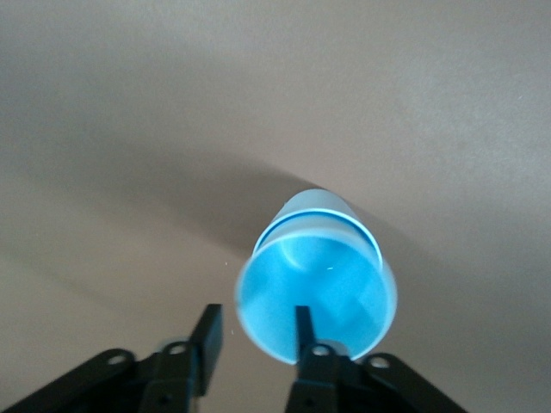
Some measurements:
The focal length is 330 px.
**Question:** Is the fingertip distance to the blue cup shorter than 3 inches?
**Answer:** nope

